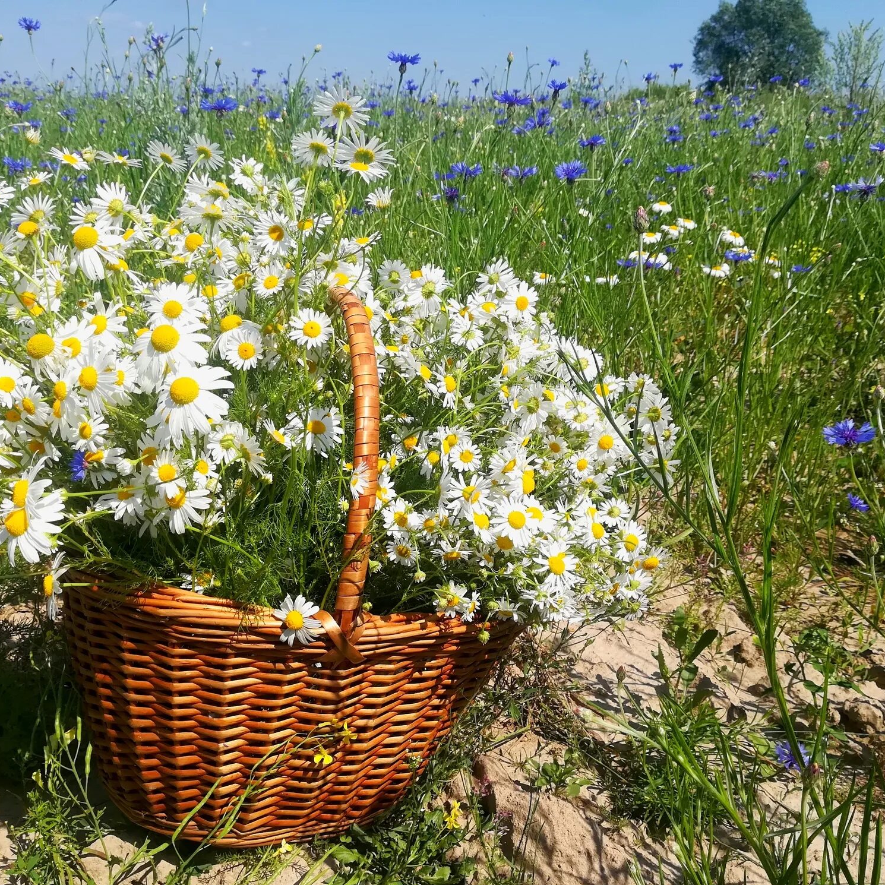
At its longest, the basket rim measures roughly 29.5 centimetres.
